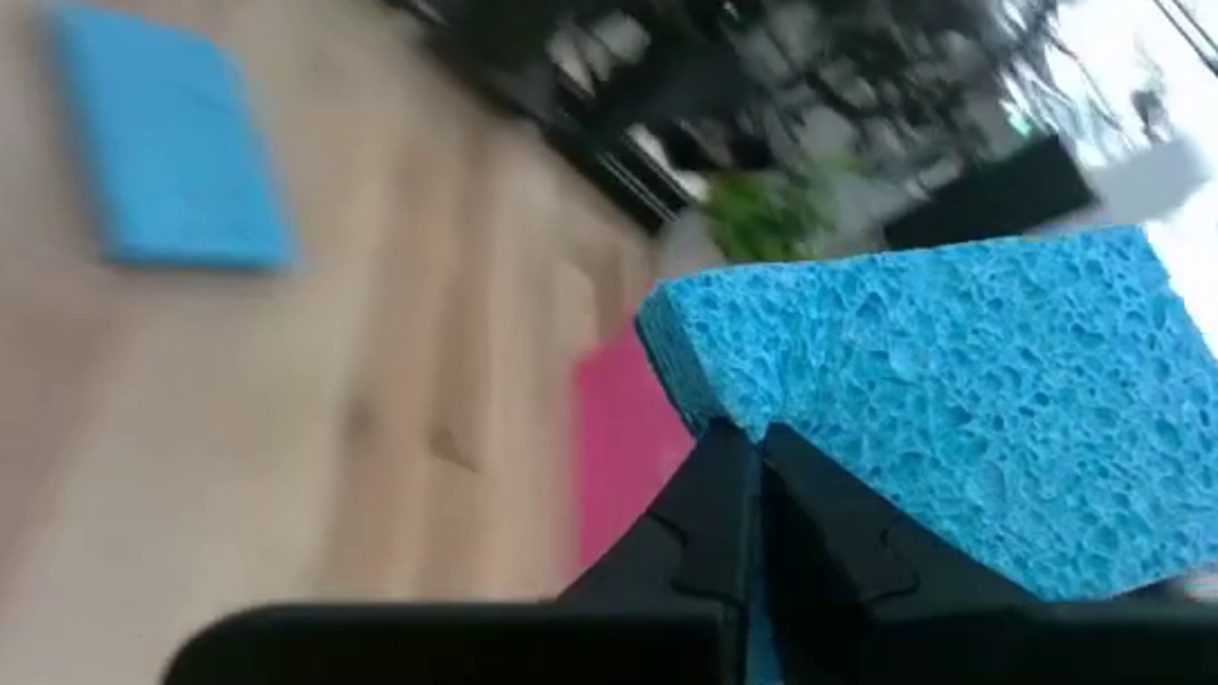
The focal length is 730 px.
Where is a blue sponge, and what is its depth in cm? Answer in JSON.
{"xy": [174, 153], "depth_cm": 28.5}
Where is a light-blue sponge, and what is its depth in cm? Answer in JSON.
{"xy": [992, 371], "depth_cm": 12.0}
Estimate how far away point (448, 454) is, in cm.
35.5
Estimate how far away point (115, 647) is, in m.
0.218
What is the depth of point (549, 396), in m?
0.436
